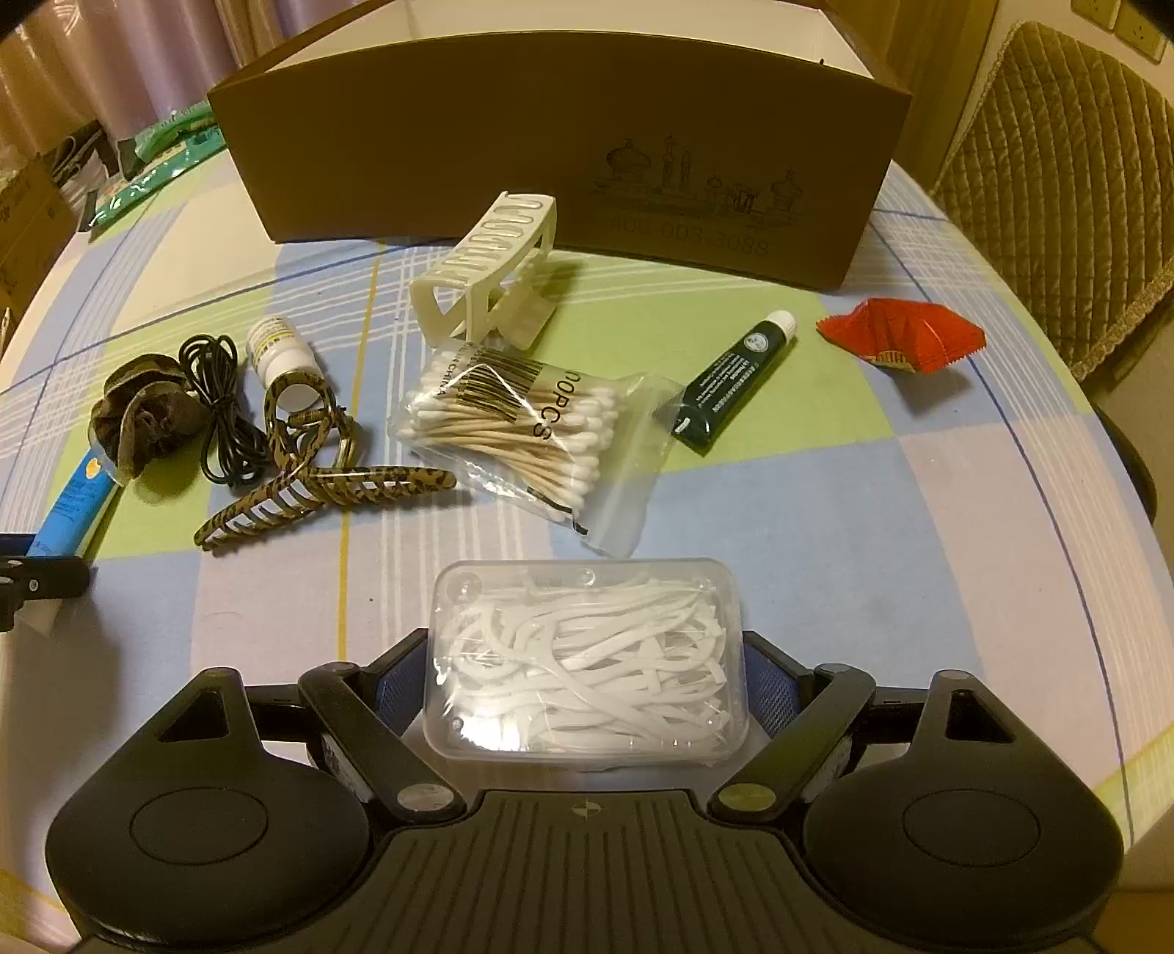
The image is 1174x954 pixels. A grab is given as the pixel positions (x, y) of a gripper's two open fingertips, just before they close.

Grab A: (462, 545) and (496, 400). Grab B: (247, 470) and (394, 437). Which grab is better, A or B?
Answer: B

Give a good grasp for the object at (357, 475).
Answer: [[302, 534], [342, 398]]

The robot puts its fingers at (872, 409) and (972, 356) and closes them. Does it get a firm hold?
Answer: Yes

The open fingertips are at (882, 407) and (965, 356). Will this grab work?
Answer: Yes

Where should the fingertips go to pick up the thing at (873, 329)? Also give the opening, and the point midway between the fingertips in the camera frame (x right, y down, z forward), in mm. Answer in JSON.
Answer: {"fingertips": [[864, 372], [970, 363]], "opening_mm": 68, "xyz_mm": [149, -62, 206]}

